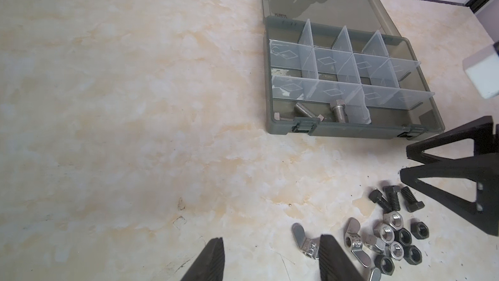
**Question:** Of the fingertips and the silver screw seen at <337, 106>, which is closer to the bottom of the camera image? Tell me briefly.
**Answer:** The fingertips are nearer the bottom of the camera image than the silver screw seen at <337, 106>.

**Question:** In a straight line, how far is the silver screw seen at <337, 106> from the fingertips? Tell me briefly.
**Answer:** 12 inches.

